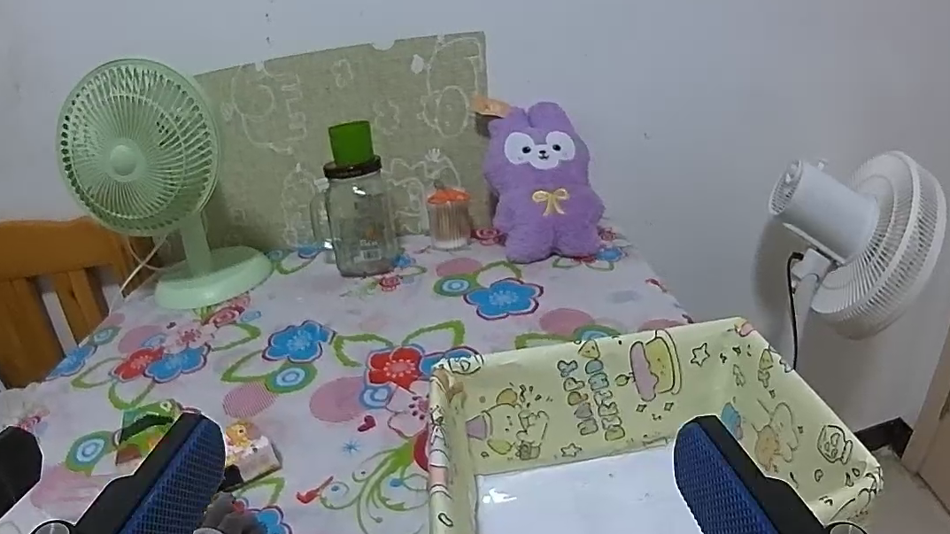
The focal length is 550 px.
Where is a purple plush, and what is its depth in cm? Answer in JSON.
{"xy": [538, 158], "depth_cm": 65.8}
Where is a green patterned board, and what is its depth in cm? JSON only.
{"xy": [415, 87], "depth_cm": 72.3}
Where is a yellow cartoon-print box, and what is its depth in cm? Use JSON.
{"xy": [607, 394], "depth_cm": 30.5}
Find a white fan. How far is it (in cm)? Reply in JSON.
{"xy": [873, 230], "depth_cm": 58.2}
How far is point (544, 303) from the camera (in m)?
0.555
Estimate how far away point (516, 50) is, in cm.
70.3
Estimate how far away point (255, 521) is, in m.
0.293
